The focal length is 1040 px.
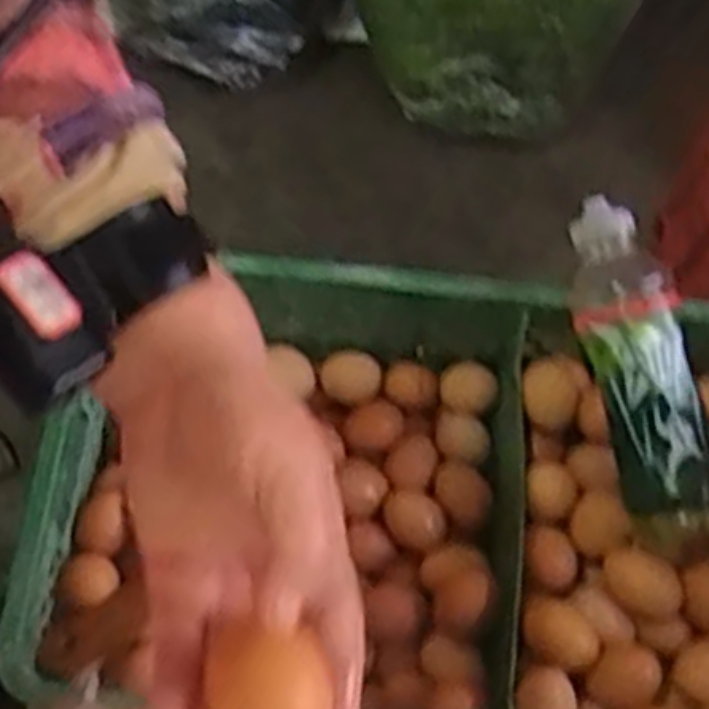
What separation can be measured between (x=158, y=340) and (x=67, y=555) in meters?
0.404

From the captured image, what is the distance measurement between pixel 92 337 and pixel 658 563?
505 mm

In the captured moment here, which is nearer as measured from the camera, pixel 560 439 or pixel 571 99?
pixel 560 439

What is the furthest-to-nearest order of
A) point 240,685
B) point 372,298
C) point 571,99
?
point 571,99, point 372,298, point 240,685

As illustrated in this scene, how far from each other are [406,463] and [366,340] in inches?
4.03

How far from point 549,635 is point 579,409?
0.563 feet

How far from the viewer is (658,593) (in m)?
0.729

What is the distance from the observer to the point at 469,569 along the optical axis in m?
0.761

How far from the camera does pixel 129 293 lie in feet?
1.169

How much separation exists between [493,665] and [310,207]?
3.095 ft

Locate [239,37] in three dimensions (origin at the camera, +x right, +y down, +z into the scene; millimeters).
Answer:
(-159, -435, 1414)

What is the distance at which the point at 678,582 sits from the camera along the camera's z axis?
2.398 ft

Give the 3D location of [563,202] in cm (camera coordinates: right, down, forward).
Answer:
(27.1, -19.9, 139.6)

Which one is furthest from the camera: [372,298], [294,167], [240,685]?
[294,167]

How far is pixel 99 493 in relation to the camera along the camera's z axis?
75.7 cm

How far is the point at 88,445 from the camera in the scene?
0.756 m

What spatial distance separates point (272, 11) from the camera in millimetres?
1380

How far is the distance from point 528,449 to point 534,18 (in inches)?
28.72

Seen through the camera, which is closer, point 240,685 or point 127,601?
point 240,685

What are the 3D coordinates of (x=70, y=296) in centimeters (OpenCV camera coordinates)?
(-9.6, -2.0, 34.1)

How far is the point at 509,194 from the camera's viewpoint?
1.435m

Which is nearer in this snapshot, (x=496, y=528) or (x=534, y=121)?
(x=496, y=528)

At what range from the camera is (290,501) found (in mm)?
329
